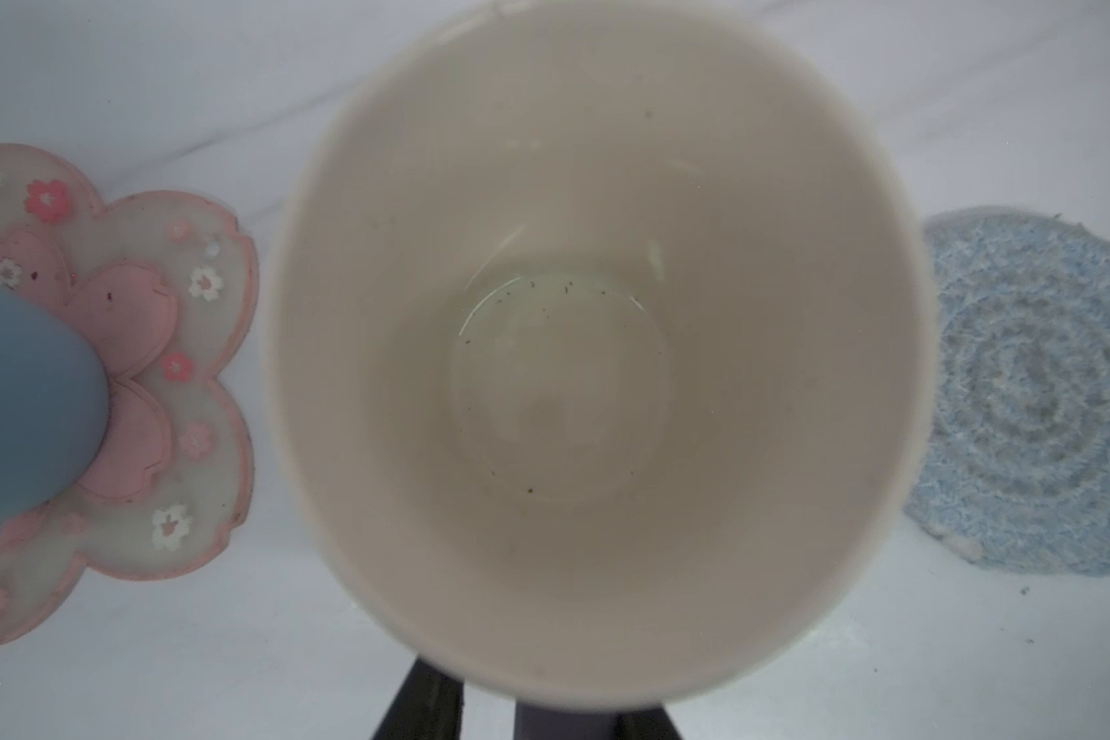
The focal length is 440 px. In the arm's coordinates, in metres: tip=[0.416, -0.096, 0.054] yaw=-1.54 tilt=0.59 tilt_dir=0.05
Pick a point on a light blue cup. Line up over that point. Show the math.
Light blue cup: at (1, 377)
Spot straight below the gripper: (525, 636)
Offset right in the image: about -0.130 m
Offset up in the image: about 0.054 m
Image right, in the arm's axes = (cos(yaw), sin(yaw)) = (cos(-1.54), sin(-1.54)) = (0.031, -1.000)
Image up, in the arm's axes = (-sin(yaw), cos(yaw)) = (1.000, 0.031)
Move = offset right * image right + offset up * image up = -0.130 * (0.031, -1.000) + 0.054 * (1.000, 0.031) = (0.050, 0.132) m
New position = tip + move = (0.416, -0.096) + (0.050, 0.132) = (0.466, 0.036) m
Length of the move = sqrt(0.050^2 + 0.132^2) = 0.141 m
Lined up before the move (within 0.02 m)? 0.141 >= 0.02, so no
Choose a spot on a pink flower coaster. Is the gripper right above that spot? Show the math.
Pink flower coaster: at (142, 270)
Spot straight below the gripper: (525, 636)
Offset right in the image: about -0.130 m
Offset up in the image: about 0.093 m
Image right, in the arm's axes = (cos(yaw), sin(yaw)) = (cos(-1.54), sin(-1.54)) = (0.031, -1.000)
Image up, in the arm's axes = (-sin(yaw), cos(yaw)) = (1.000, 0.031)
Move = offset right * image right + offset up * image up = -0.130 * (0.031, -1.000) + 0.093 * (1.000, 0.031) = (0.089, 0.133) m
New position = tip + move = (0.416, -0.096) + (0.089, 0.133) = (0.505, 0.037) m
Length of the move = sqrt(0.089^2 + 0.133^2) = 0.160 m
Lined up (within 0.02 m)? 0.160 >= 0.02, so no
